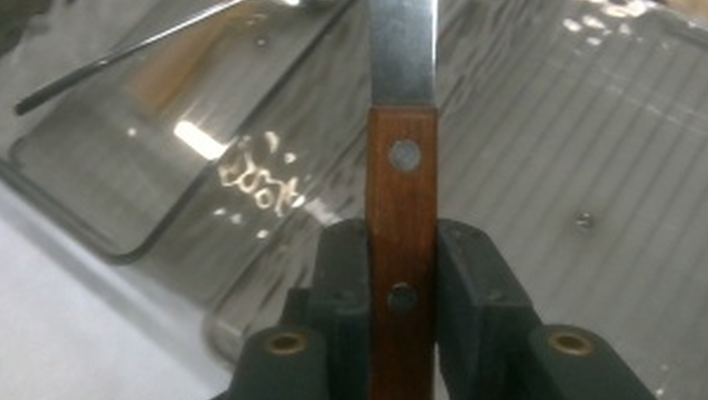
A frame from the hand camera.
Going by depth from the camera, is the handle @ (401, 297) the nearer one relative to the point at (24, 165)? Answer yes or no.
Yes.
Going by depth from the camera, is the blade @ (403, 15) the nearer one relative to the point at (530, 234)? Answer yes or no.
Yes.
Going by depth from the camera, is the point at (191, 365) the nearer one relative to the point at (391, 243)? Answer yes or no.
No.
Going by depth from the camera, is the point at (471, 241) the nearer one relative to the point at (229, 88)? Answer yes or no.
Yes.
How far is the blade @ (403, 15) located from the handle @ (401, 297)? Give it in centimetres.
Around 4.7 centimeters.
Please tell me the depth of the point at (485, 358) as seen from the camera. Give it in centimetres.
Around 7.0 centimeters.
